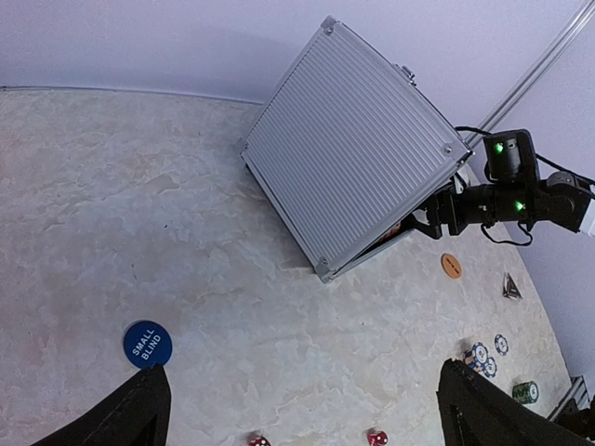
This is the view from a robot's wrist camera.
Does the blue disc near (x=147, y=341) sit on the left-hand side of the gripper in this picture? yep
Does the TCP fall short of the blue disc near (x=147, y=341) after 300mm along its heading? nope
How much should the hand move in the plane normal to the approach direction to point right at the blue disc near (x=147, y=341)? 146mm to the left; 138mm down
